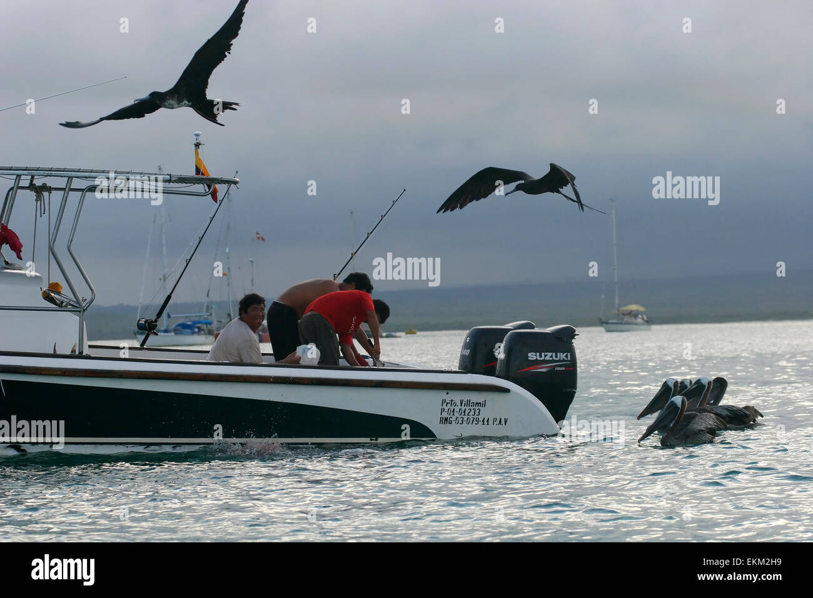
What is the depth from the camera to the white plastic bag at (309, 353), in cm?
1742.2
